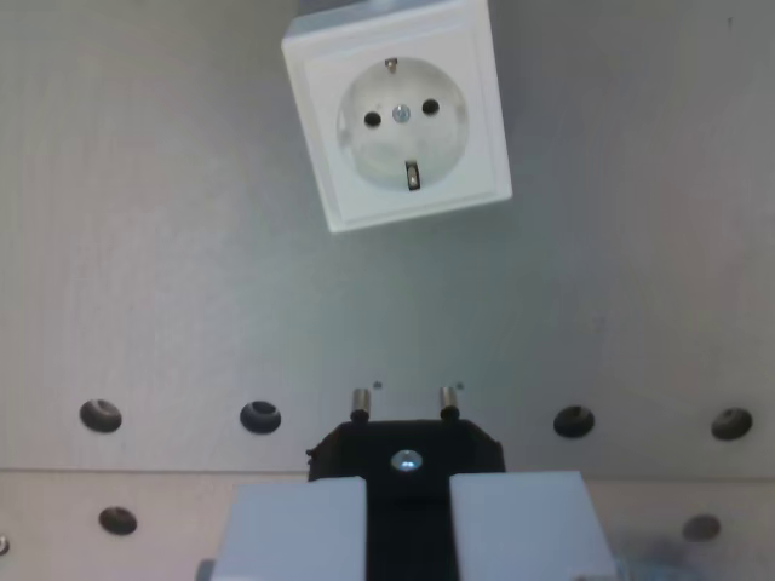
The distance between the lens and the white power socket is 24 cm.
